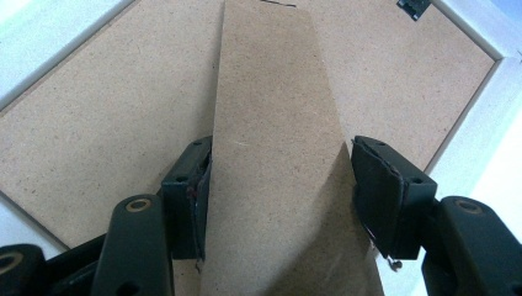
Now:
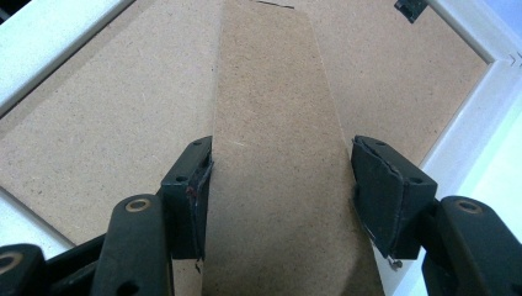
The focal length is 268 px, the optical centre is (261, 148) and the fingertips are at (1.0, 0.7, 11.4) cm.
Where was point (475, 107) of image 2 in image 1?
[485, 105]
